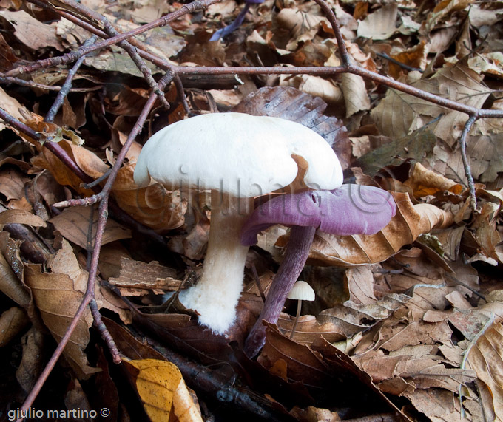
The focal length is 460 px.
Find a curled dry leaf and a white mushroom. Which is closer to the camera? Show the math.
Curled dry leaf: at (122, 189), depth ≈ 16.7 cm
White mushroom: at (233, 187), depth ≈ 12.6 cm
Compare the depths: 12.6 < 16.7
Closer: white mushroom
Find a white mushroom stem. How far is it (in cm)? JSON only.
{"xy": [220, 265], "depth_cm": 15.9}
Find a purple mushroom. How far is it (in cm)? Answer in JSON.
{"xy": [303, 225], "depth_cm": 14.2}
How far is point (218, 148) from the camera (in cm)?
12.8
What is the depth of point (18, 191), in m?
0.17
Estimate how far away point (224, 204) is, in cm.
15.4
